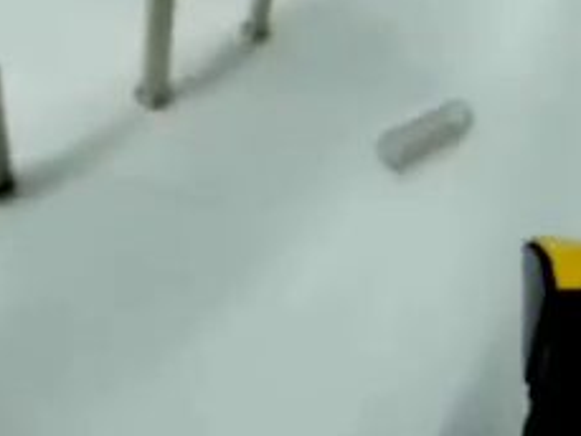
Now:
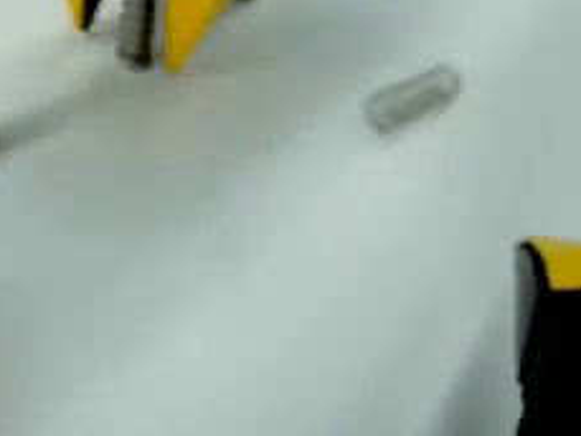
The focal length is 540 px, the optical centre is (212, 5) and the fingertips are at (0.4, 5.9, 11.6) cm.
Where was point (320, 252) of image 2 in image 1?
[335, 289]
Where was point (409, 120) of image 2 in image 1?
[423, 157]
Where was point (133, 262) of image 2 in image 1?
[153, 301]
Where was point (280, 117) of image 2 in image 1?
[296, 157]
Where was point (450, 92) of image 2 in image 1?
[462, 127]
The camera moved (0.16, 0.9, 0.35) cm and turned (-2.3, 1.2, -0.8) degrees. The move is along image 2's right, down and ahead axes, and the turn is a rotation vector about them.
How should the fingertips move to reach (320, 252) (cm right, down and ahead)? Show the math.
In image 1: (335, 289)
Lens distortion: too large to triangulate
Depth by eye: about 15.6 cm
Right of the camera: about 3.4 cm
Down from the camera: about 7.8 cm
Offset = (right, down, depth) - fingertips = (3.4, 7.8, 15.6) - (0.4, 5.9, 11.6) = (3.0, 1.9, 4.0) cm
Would closing now pinch that exact spot? no
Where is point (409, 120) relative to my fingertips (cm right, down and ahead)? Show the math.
In image 1: (423, 157)
Lens distortion: too large to triangulate
Depth by eye: about 21.7 cm
Right of the camera: about 8.5 cm
Down from the camera: about 4.9 cm
Offset = (right, down, depth) - fingertips = (8.5, 4.9, 21.7) - (0.4, 5.9, 11.6) = (8.1, -1.0, 10.1) cm
Would closing now pinch that exact spot? no
